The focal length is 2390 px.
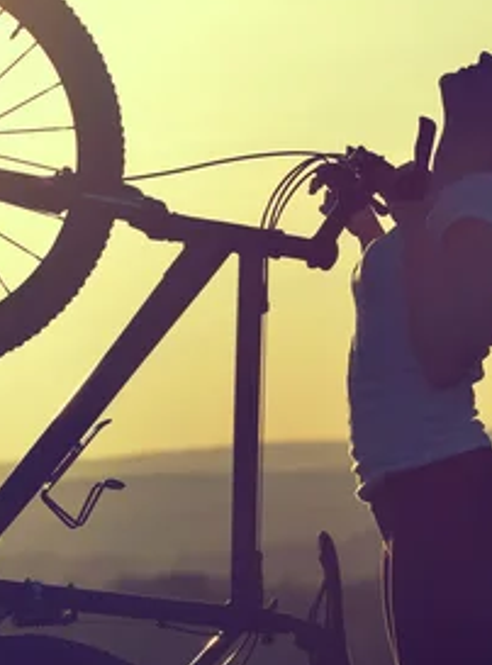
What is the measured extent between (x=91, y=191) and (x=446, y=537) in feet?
4.35

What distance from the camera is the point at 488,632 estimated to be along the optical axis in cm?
618

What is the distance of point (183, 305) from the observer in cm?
644

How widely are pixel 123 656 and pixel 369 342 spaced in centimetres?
104

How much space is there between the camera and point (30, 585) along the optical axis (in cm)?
620

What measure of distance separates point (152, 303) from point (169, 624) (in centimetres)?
86

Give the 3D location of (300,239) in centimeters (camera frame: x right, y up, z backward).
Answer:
(15, 25, -653)

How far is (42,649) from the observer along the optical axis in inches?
238

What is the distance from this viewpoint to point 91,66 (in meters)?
6.44

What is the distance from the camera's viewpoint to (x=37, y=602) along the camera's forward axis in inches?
243

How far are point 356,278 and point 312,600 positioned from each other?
0.88m

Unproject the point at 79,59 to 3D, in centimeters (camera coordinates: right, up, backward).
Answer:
(-45, 73, -642)

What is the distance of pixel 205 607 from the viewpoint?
20.8 feet

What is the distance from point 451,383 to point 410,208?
0.49 m

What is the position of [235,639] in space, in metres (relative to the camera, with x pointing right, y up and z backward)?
(-0.03, -0.82, -6.39)

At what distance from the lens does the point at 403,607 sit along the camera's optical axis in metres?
6.20

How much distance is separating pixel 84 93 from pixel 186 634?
1506 millimetres

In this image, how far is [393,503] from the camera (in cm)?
622
